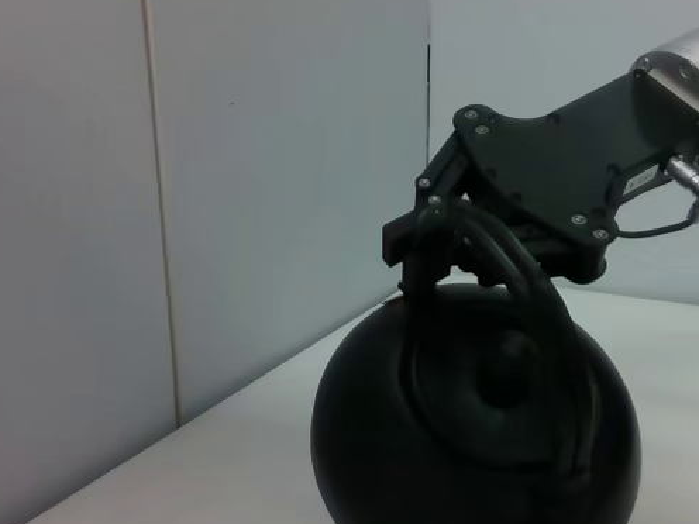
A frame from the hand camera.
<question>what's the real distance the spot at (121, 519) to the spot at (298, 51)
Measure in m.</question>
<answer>0.363 m</answer>
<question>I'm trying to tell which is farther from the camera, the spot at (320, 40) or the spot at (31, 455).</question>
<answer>the spot at (320, 40)</answer>
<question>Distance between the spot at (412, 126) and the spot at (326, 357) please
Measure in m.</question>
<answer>0.271 m</answer>
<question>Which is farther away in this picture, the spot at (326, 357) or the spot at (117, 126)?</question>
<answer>the spot at (326, 357)</answer>
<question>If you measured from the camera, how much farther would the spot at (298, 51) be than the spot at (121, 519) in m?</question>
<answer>0.179 m</answer>
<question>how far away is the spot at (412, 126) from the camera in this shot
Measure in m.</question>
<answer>0.850 m</answer>
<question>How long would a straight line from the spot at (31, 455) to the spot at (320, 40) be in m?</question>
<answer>0.380 m</answer>
